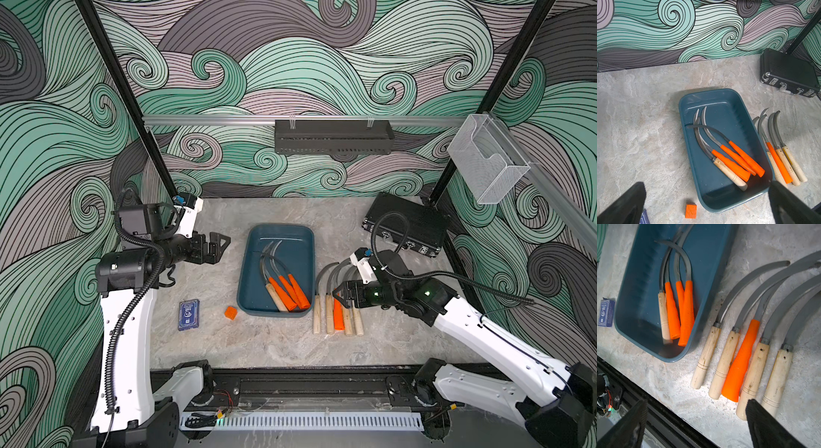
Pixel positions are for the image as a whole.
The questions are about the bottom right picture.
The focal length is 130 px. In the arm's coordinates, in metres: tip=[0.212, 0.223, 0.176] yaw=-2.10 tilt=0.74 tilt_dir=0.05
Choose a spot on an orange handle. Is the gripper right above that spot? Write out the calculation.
Orange handle: at (740, 364)
Spot straight below the gripper: (732, 375)
Gap right in the picture ≈ 0.015 m
Gap up in the picture ≈ 0.020 m
Picture right, in the arm's axes = (cos(yaw), sin(yaw)) = (cos(-2.10), sin(-2.10)) = (-0.505, -0.863)
Picture up, in the arm's axes = (-sin(yaw), cos(yaw)) = (0.863, -0.505)
Move = gap right · picture right + gap up · picture up = 0.015 · (-0.505, -0.863) + 0.020 · (0.863, -0.505) = (0.010, -0.023) m
Target = tip + move = (0.212, 0.223) + (0.010, -0.023) = (0.222, 0.200) m
Distance to move = √(0.010² + (-0.023)²) = 0.025 m
Lined up (within 0.02 m)? 0.025 ≥ 0.02, so no
